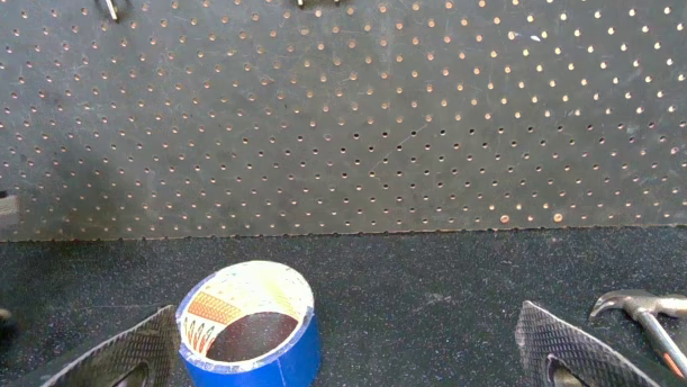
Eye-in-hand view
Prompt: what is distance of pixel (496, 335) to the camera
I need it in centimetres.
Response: 25.9

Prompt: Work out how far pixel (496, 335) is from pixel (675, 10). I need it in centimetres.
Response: 27.1

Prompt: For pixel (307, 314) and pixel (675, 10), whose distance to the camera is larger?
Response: pixel (675, 10)

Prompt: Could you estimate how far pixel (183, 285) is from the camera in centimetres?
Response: 33.0

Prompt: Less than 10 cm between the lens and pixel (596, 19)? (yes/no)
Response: no

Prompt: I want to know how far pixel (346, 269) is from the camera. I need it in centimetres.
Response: 33.1

